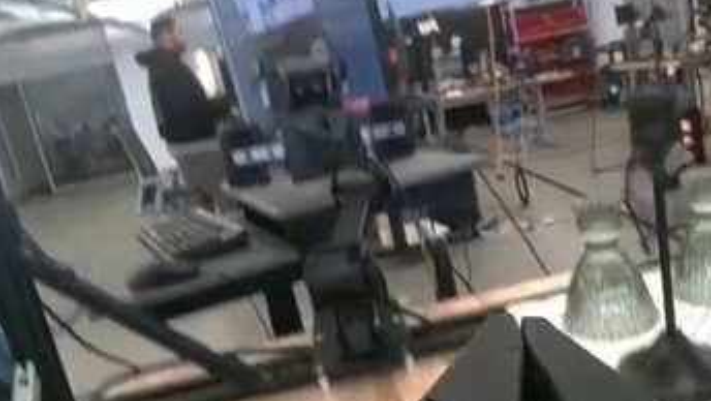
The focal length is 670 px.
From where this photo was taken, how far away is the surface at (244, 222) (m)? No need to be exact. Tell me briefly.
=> Around 1.5 meters.
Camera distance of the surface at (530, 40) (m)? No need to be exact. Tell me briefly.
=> The camera is 5.2 meters from the surface at (530, 40).
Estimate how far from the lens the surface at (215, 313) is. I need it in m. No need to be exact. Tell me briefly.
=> About 1.2 meters.
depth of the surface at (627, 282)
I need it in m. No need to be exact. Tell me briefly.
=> I'd estimate 0.4 meters.
